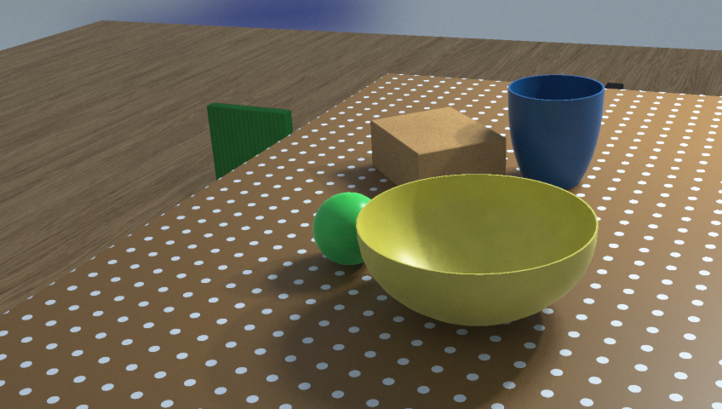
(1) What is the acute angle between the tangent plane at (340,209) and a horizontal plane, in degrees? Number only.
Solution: 33
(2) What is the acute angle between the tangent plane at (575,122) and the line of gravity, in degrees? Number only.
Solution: 2
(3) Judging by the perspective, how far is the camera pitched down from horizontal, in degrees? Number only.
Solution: 23
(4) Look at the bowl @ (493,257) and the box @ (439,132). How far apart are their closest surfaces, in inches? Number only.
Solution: 3.9
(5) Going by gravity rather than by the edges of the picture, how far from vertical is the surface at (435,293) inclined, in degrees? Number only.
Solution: 11
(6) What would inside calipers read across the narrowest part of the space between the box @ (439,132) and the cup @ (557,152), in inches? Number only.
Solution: 0.3
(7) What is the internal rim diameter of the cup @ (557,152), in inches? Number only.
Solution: 3.2
